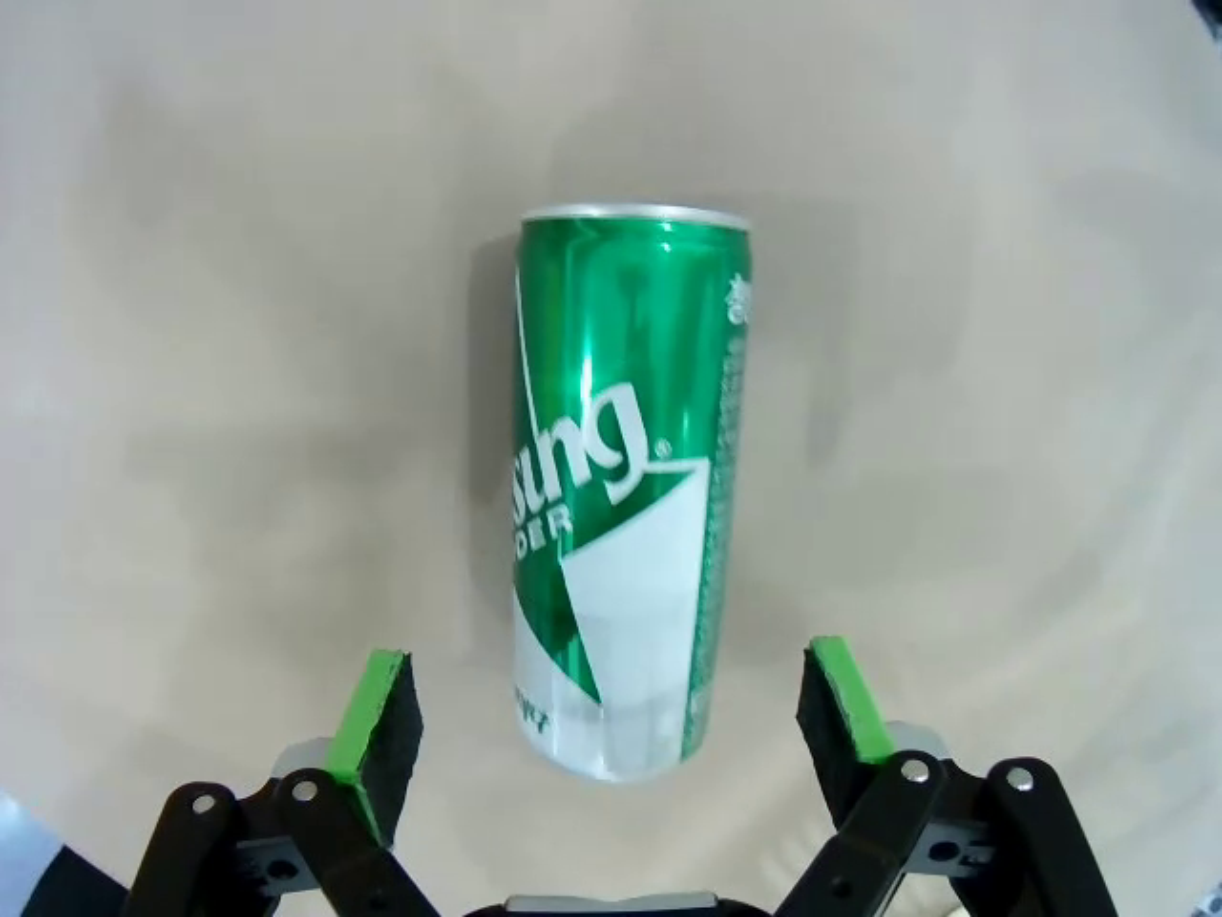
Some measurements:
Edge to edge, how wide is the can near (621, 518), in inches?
1.8 in

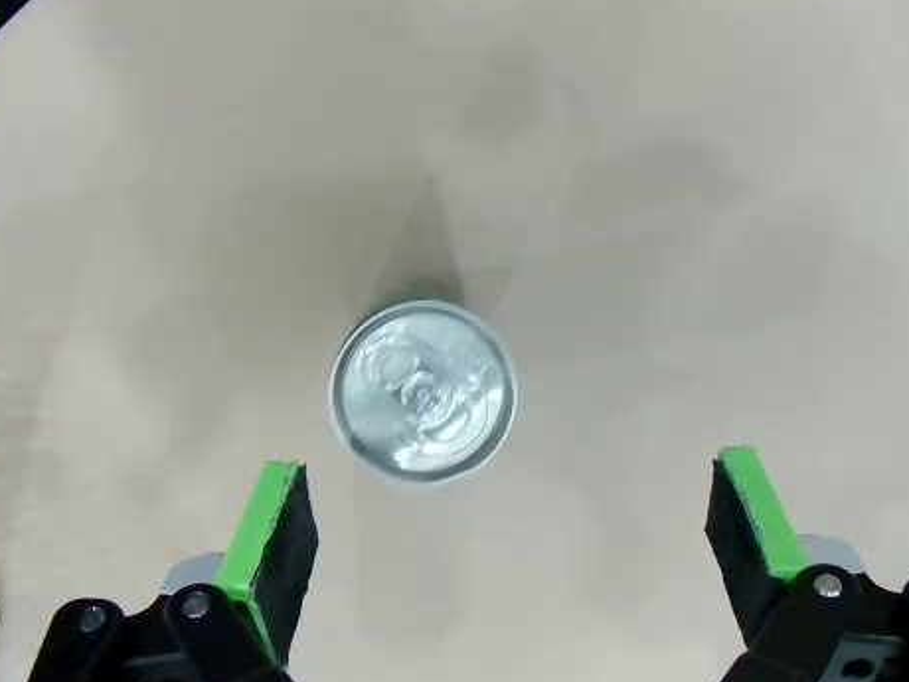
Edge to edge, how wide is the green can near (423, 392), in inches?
2.0 in

